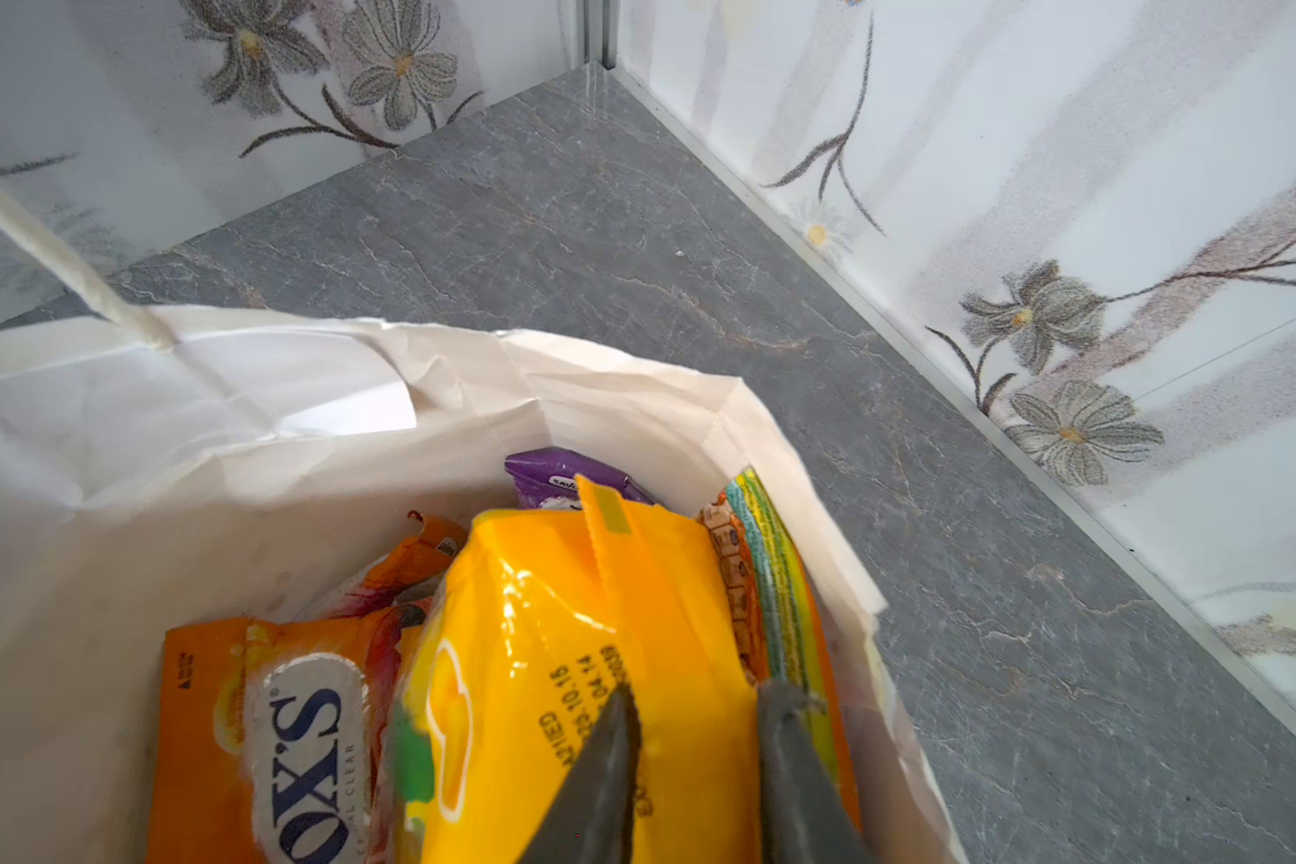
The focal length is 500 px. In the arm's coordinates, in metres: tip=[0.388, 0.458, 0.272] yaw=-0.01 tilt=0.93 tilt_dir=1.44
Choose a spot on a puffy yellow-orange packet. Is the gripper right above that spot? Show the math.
Puffy yellow-orange packet: pixel (565, 618)
Spot straight below the gripper: (688, 716)
Offset right in the picture ≈ -0.024 m
Offset up in the picture ≈ 0.016 m
Picture right, in the arm's axes = (cos(yaw), sin(yaw)) = (cos(-0.01), sin(-0.01)) = (1.000, -0.010)
Picture up, in the arm's axes = (-sin(yaw), cos(yaw)) = (0.010, 1.000)
Move = offset right · picture right + offset up · picture up = -0.024 · (1.000, -0.010) + 0.016 · (0.010, 1.000) = (-0.024, 0.016) m
New position = tip + move = (0.388, 0.458) + (-0.024, 0.016) = (0.364, 0.474) m
Distance to move = √((-0.024)² + 0.016²) = 0.029 m
Lined up (within 0.02 m)? 0.029 ≥ 0.02, so no
